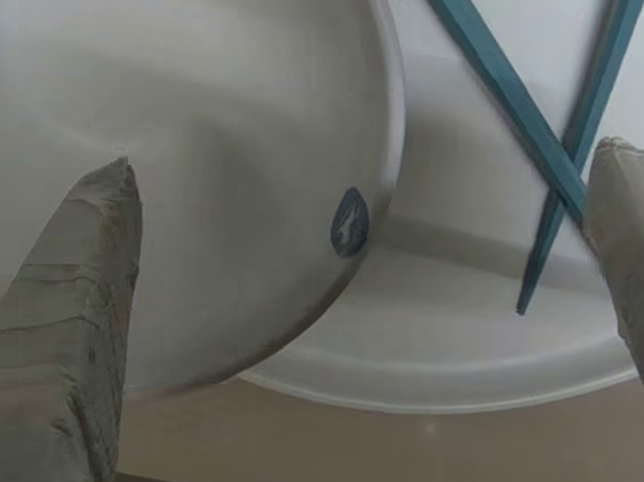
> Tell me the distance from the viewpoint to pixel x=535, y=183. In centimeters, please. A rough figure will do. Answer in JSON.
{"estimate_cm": 19}
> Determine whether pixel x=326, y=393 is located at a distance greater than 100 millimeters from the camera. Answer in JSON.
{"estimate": true}
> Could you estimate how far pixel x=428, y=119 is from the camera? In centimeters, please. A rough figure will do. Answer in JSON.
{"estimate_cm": 18}
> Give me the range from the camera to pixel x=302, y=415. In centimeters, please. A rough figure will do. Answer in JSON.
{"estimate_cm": 25}
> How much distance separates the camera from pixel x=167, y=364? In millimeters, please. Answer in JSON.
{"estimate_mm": 139}
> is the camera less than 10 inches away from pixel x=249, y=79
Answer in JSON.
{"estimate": true}
